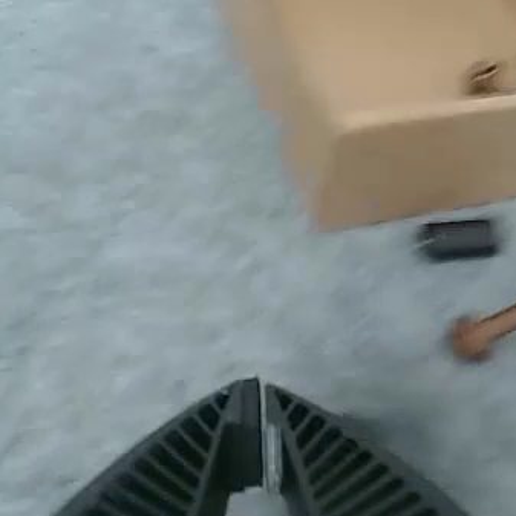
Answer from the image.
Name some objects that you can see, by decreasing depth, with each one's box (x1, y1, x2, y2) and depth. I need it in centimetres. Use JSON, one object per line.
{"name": "copper bolt", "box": [464, 61, 501, 95], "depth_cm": 37.1}
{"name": "black cylinder", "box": [416, 219, 499, 262], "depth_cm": 30.7}

